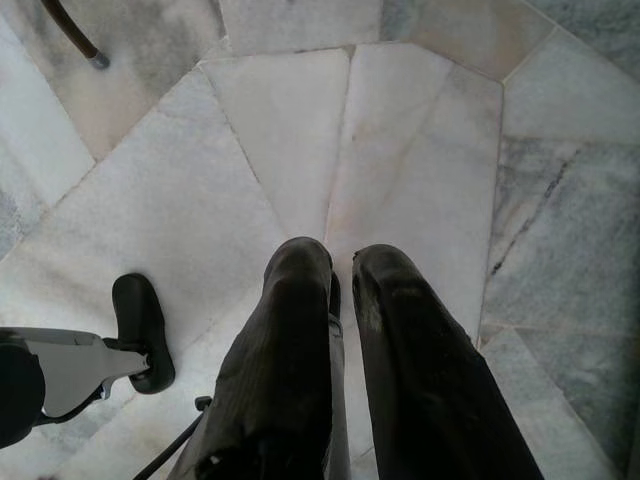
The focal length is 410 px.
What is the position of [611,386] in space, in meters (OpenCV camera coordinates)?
(0.466, 0.237, 0.629)

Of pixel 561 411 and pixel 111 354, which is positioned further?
pixel 561 411

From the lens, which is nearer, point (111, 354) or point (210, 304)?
point (111, 354)

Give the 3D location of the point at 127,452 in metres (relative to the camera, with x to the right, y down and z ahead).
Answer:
(-0.323, 0.366, 0.676)

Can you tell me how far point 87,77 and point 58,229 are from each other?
0.26 m

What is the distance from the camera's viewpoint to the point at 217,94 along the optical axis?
2.105ft

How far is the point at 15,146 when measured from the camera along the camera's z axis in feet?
2.19

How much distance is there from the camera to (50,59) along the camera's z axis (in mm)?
658

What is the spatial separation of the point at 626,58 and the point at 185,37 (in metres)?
0.69

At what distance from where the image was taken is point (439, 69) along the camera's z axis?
623mm

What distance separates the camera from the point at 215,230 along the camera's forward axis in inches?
25.53

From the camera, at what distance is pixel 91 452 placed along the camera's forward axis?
68.3 cm

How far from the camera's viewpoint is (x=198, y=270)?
0.65 meters

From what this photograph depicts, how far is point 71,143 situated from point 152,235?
0.21 meters

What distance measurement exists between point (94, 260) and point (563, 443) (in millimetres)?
822

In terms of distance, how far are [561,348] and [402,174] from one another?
1.233 ft

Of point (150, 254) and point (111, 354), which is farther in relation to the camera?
point (150, 254)

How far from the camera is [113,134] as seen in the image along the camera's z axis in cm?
65.5

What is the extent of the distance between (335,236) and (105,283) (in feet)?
1.28

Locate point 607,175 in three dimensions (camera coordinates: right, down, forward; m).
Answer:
(0.452, -0.096, 0.618)

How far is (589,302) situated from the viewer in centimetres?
62.6
